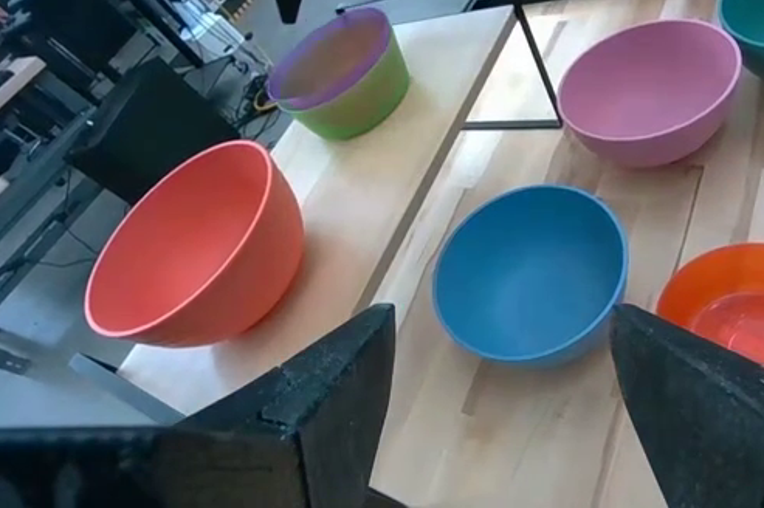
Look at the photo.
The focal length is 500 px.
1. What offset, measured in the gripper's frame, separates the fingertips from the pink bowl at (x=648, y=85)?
Right 171 millimeters, up 28 millimeters, forward 406 millimeters
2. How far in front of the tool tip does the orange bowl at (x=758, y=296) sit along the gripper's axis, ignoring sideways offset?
222 millimeters
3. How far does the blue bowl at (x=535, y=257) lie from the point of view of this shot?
439 millimeters
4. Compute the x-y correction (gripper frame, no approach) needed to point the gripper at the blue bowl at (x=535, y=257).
Right 56 millimeters, down 111 millimeters
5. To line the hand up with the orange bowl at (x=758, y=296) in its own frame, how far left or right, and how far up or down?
Right 201 millimeters, down 104 millimeters
